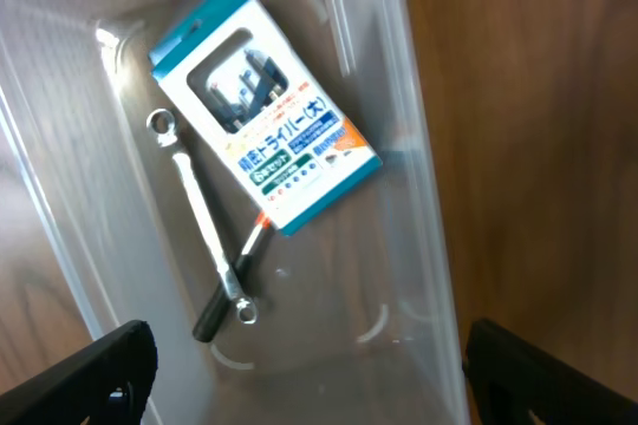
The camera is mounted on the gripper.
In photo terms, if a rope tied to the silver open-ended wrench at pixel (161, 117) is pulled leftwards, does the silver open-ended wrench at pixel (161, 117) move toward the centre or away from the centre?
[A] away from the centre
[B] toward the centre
A
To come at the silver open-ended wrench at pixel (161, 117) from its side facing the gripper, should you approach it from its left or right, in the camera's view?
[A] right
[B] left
A
